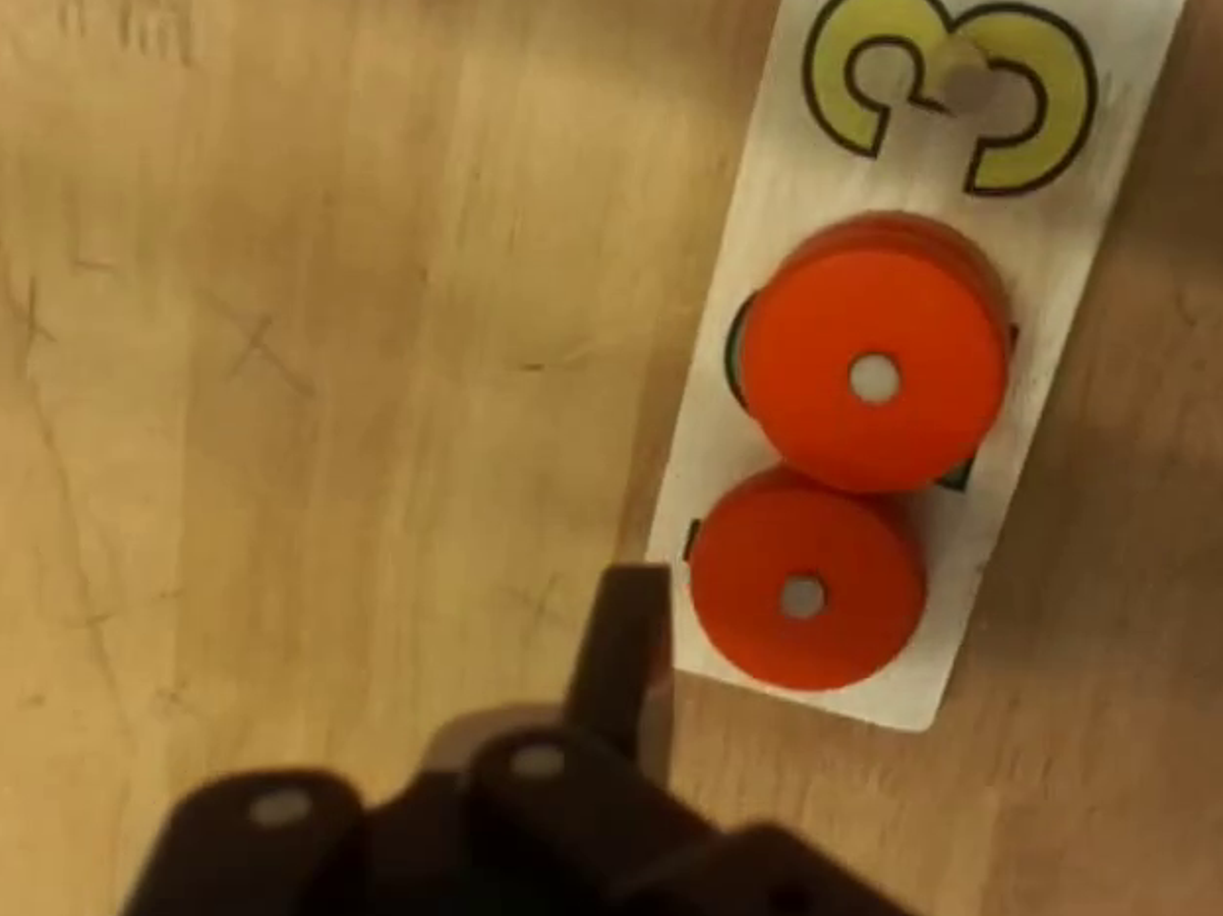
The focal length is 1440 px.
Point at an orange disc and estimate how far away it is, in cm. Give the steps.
Location: (807, 561)
Edges: (690, 546), (914, 625)
Apparent size = sqrt((914 - 690)**2 + (625 - 546)**2) = 238 px
Physical size ~ 3.6 cm
Distance = focal length * physical size / apparent size = 1440 * 3.6 / 238 = 21.8 cm
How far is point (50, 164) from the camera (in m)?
0.232
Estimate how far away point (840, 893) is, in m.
0.092
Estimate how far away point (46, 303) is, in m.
0.241
